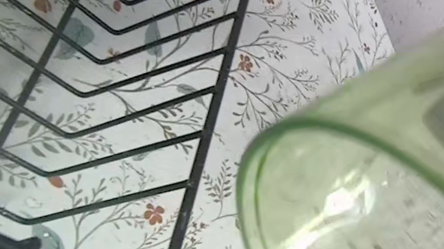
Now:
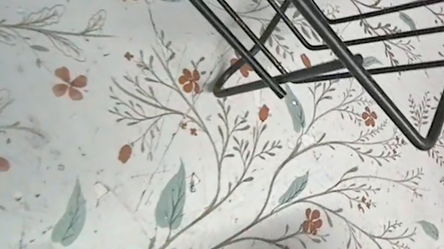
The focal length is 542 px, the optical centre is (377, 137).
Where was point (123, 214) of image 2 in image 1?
out of view
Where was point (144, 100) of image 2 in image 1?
out of view
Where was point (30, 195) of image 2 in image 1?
out of view
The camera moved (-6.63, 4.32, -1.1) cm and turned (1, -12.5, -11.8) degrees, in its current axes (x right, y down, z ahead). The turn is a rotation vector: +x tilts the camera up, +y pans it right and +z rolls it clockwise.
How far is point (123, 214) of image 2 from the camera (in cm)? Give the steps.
In image 1: out of view, so can't triangulate
Depth ≈ 24.2 cm
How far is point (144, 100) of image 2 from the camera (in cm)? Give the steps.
In image 1: out of view, so can't triangulate
Depth ≈ 25.9 cm
